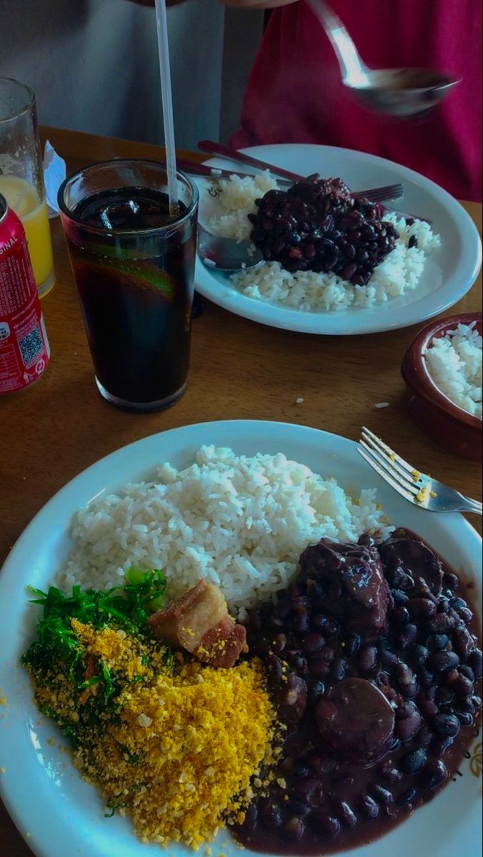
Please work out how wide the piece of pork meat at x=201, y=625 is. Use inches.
About 1.4 inches, judging by the image.
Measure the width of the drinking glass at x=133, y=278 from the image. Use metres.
0.070 metres or so.
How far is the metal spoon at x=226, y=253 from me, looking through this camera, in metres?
The metal spoon at x=226, y=253 sits about 0.676 metres away.
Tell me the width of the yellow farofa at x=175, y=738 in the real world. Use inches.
Roughly 3.9 inches.
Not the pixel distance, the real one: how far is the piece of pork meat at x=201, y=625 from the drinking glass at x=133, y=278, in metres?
0.201 metres
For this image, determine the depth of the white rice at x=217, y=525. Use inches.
Roughly 20.2 inches from the viewpoint.
